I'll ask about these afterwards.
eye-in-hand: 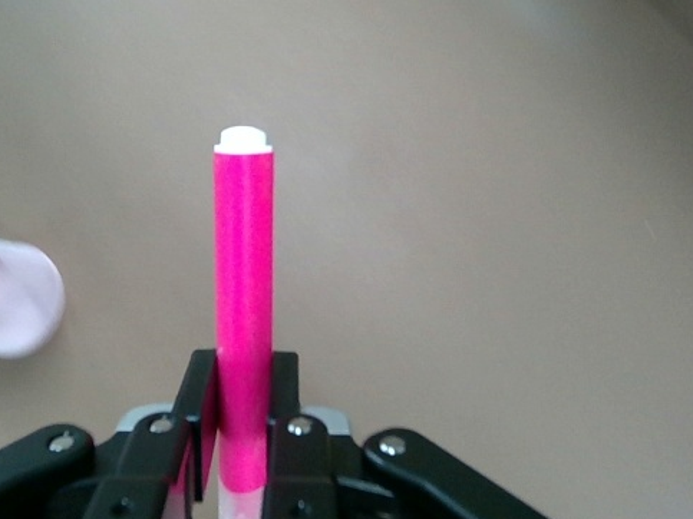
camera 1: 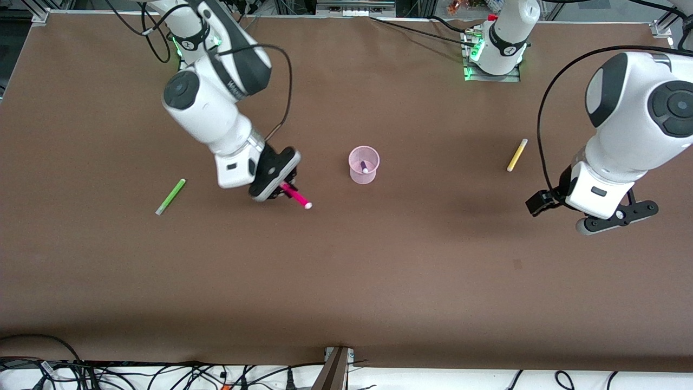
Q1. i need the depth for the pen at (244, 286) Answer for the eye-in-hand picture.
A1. The pen at (244, 286) is at a depth of 5.4 inches.

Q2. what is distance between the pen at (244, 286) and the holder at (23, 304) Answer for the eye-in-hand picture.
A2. The segment joining the pen at (244, 286) and the holder at (23, 304) has a length of 12.1 inches.

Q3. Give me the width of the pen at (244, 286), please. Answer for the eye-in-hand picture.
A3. The real-world width of the pen at (244, 286) is close to 0.6 inches.

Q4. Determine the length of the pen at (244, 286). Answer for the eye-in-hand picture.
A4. The longest side of the pen at (244, 286) is approximately 3.7 inches.

